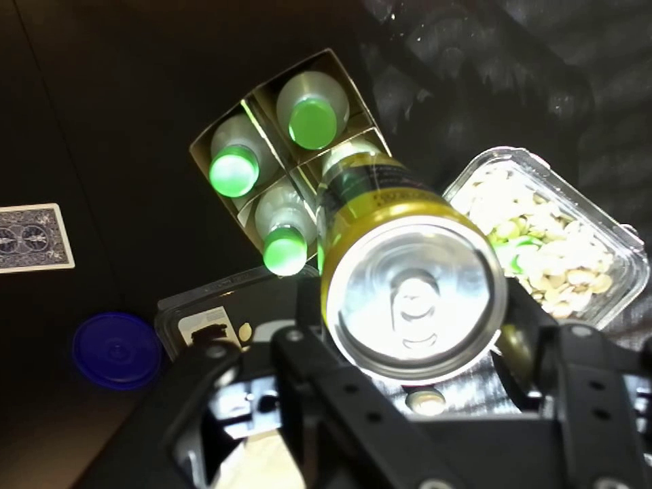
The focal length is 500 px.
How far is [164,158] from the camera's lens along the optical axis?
1.446 ft

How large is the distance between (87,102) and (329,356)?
0.400 metres

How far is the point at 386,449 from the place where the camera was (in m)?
0.077

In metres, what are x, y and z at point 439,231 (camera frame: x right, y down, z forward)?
(0.034, -0.004, 0.151)

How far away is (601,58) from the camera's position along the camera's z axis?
0.415 meters

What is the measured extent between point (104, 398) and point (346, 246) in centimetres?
48.1

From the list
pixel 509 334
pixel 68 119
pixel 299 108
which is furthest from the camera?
pixel 68 119

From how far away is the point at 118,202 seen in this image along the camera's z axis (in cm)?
45.5

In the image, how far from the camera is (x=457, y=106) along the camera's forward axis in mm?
428

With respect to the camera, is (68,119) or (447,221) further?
(68,119)

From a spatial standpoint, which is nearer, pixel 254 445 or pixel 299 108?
pixel 299 108

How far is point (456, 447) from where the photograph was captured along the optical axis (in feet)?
0.288

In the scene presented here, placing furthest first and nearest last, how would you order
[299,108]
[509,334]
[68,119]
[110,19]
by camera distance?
1. [68,119]
2. [110,19]
3. [299,108]
4. [509,334]

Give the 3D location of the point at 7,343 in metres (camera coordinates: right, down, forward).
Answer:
(-0.328, 0.102, 0.508)

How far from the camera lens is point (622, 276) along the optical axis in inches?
16.26

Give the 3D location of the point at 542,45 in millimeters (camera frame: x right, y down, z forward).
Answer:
(177, -162, 411)

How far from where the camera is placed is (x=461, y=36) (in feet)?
1.339

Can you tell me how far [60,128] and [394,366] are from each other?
0.397 meters

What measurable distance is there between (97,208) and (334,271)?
37.5cm

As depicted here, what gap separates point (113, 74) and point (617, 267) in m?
0.446

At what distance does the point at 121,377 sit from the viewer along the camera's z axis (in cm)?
51.7

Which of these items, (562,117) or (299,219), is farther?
(562,117)

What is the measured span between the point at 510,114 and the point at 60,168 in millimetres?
398
